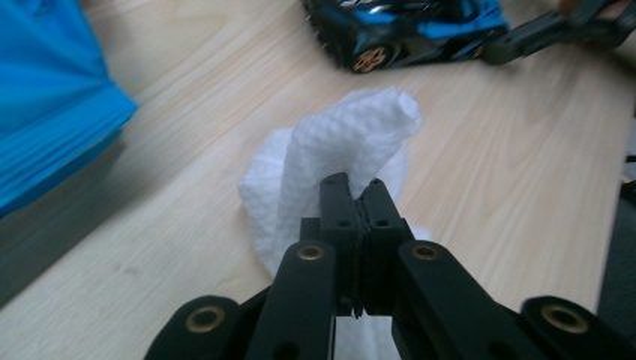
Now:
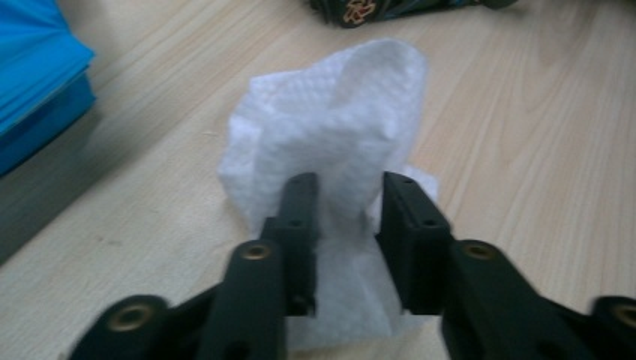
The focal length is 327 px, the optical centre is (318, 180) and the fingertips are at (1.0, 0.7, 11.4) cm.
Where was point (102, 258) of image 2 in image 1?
[119, 286]
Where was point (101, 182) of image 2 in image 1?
[121, 211]
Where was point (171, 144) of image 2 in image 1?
[190, 176]
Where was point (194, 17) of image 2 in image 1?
[217, 52]
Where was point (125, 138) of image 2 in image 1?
[147, 168]
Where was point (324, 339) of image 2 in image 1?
out of view
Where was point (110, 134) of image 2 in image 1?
[133, 163]
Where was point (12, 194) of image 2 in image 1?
[39, 218]
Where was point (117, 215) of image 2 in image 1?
[136, 243]
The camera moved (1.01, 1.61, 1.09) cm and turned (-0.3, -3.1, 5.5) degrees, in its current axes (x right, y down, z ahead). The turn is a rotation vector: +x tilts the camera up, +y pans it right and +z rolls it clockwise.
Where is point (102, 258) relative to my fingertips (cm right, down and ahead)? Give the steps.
In image 1: (119, 286)
Lens distortion: small
Without the rotation = (119, 286) rotated by (0.3, 3.1, -5.5) degrees = (153, 298)
Disparity in x = 153 - 102 = 51 px
Pixels from centre = 153 - 318 = -165 px
Depth = (focal length * move right - pixels from centre * move ahead) / disparity = (327 * 1.01 - (-165) * 1.09) / 51 = (330.27 - (-179.85)) / 51 = 510.12 / 51 = 10.0 cm
Right of the camera = (x - centre x) * depth / focal length = (102 - 318) * 10.0 / 327 = -6.6 cm
Down from the camera = (y - centre y) * depth / focal length = (258 - 180) * 10.0 / 327 = 2.4 cm
Offset = (right, down, depth) - fingertips = (-6.6, 2.4, 10.0) - (1.0, 0.7, 11.4) = (-7.6, 1.7, -1.4) cm
Would closing now pinch that exact spot? no
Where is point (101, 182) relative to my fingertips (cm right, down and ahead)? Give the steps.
In image 1: (121, 211)
Lens distortion: small
Without the rotation = (121, 211) rotated by (0.3, 3.1, -5.5) degrees = (148, 226)
Disparity in x = 148 - 101 = 47 px
Pixels from centre = 148 - 318 = -170 px
Depth = (focal length * move right - pixels from centre * move ahead) / disparity = (327 * 1.01 - (-170) * 1.09) / 47 = (330.27 - (-185.3)) / 47 = 515.57 / 47 = 11.0 cm
Right of the camera = (x - centre x) * depth / focal length = (101 - 318) * 11.0 / 327 = -7.3 cm
Down from the camera = (y - centre y) * depth / focal length = (182 - 180) * 11.0 / 327 = 0.1 cm
Offset = (right, down, depth) - fingertips = (-7.3, 0.1, 11.0) - (1.0, 0.7, 11.4) = (-8.3, -0.6, -0.4) cm
Would closing now pinch that exact spot? no
